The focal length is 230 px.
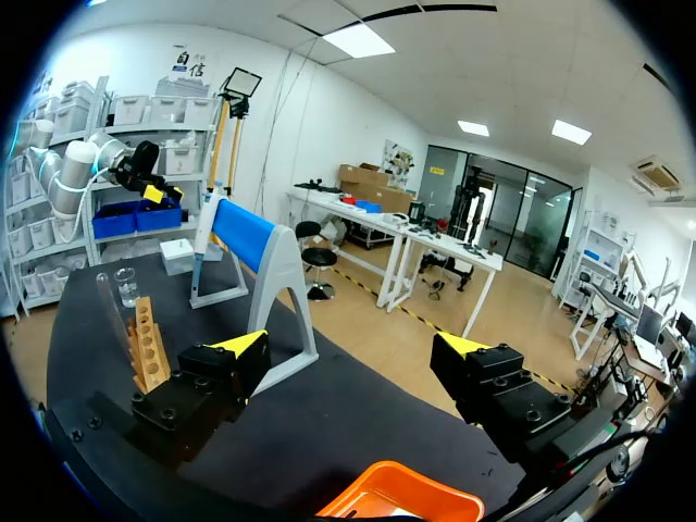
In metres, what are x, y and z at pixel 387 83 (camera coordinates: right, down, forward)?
(0.533, -2.603, 2.765)

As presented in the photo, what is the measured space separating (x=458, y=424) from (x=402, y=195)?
3480 millimetres

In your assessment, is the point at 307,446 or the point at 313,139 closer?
the point at 307,446

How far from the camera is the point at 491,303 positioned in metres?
2.444

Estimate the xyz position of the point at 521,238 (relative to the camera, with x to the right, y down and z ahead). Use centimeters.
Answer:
(392.2, -35.5, 428.2)

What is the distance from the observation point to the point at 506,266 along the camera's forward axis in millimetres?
4089

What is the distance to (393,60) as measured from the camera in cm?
203.4

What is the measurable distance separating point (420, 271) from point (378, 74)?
289.9 cm

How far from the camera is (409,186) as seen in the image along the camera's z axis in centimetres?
537.1

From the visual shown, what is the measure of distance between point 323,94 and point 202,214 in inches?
124.27

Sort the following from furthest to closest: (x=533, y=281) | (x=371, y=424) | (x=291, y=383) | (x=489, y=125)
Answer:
(x=533, y=281) → (x=489, y=125) → (x=291, y=383) → (x=371, y=424)

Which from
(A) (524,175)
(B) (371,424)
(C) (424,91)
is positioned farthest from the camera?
(A) (524,175)

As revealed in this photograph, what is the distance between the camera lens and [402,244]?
410.7 cm

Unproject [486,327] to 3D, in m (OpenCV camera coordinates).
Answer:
(1.349, 0.745, 1.945)

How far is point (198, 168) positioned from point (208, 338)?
213.8 centimetres

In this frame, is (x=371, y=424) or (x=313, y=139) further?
(x=313, y=139)

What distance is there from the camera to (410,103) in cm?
346.3

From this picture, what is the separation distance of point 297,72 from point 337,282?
2682 mm

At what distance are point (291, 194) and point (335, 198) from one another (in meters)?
0.555

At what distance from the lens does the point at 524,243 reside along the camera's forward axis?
4.240 meters

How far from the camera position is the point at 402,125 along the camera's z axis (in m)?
4.296

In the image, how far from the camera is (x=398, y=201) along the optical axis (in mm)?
3456

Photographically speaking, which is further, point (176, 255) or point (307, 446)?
point (176, 255)
